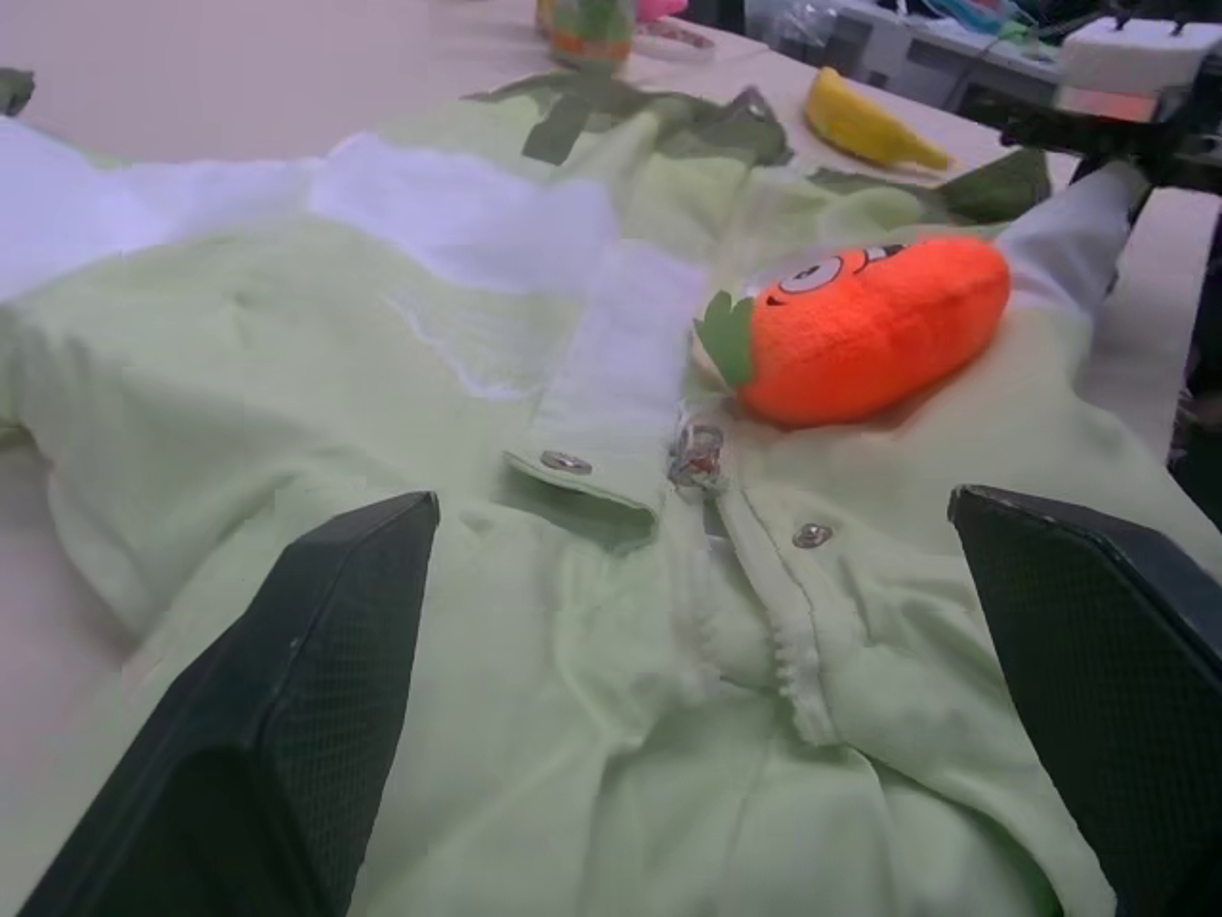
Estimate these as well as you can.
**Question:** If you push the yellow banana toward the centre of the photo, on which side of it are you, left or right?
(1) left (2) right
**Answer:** 2

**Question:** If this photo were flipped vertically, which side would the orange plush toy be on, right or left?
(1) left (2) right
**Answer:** 2

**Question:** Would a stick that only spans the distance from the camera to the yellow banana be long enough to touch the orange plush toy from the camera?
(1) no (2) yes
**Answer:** 2

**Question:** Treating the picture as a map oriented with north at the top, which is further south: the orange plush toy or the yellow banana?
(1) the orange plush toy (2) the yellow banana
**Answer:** 1

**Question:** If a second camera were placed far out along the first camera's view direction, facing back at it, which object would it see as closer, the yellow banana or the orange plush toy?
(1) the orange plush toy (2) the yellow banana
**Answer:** 2

